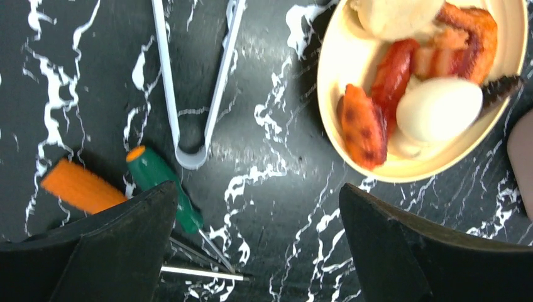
Placing a thin print of this photo face down on a lightbox and looking down through the paper, which side would the tan plate located at <352, 53> appear on: left or right?
[A] right [B] left
Answer: [B] left
Splitting the photo into two halves along a vertical line through the gripper, is the tan bun found in the left or right part?
[A] right [B] left
Answer: [A] right
Which side of the tan bun is its near side to the gripper, right or left, as the camera sees it?
[A] right [B] left
Answer: [B] left
